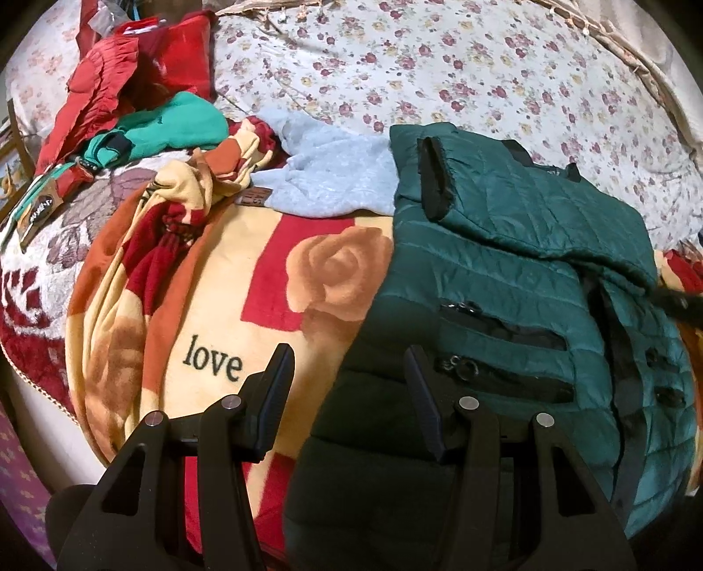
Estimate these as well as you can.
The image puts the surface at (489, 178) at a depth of 22 cm.
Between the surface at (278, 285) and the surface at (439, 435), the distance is 18 cm.
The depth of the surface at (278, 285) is 22 cm.
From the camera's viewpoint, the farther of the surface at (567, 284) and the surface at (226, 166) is the surface at (226, 166).
